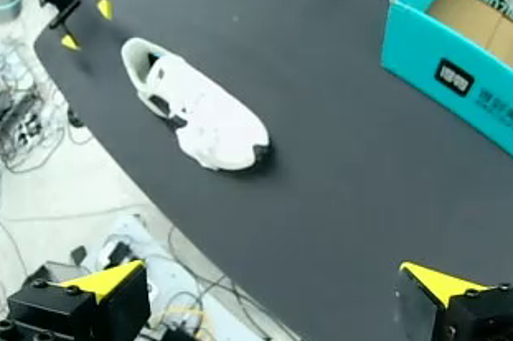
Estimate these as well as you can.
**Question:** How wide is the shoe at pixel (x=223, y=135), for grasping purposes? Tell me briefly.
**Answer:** 91 mm, roughly.

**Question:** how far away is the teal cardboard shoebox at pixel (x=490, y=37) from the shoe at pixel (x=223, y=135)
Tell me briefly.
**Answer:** roughly 524 mm

